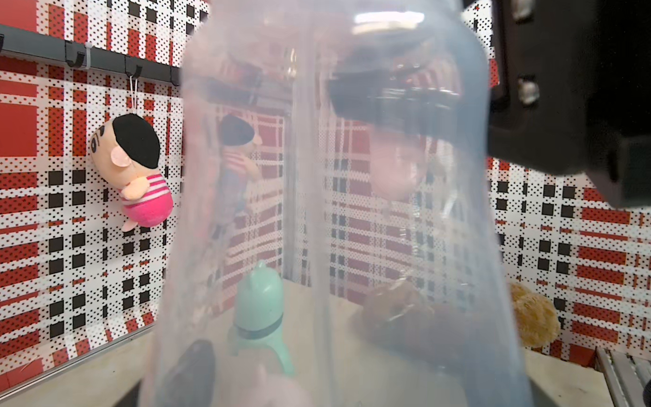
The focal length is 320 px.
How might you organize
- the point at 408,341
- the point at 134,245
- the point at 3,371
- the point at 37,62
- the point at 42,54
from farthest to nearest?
1. the point at 134,245
2. the point at 3,371
3. the point at 37,62
4. the point at 42,54
5. the point at 408,341

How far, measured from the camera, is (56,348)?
57.0cm

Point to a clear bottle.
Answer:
(331, 195)

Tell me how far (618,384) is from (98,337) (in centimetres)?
87.9

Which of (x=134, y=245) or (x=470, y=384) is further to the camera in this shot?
(x=134, y=245)

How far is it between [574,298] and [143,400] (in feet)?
2.457

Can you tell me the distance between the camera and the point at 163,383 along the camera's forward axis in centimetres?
8.0

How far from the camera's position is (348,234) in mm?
83

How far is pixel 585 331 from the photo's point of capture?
605 mm

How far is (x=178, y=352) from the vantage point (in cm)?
8.1

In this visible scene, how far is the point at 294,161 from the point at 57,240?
625mm

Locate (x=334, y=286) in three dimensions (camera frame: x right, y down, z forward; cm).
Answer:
(0.2, 1.9, 8.0)

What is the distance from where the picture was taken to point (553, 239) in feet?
1.999

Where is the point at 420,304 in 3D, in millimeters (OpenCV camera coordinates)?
(22, 22, 76)

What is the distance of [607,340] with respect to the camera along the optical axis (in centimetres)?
58.9

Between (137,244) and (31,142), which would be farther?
(137,244)

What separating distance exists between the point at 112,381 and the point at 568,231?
0.804m

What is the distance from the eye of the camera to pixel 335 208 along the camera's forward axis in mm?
84
